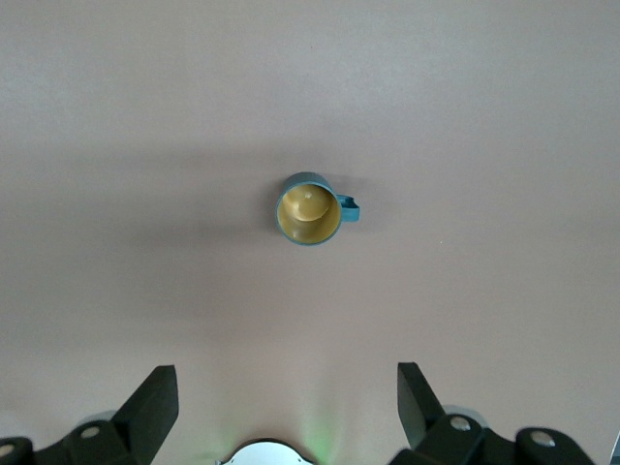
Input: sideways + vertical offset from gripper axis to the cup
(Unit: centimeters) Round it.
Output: The move is 1 centimeter right and 5 centimeters up.
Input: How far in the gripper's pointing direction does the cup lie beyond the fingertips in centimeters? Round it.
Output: Around 39 centimeters forward.
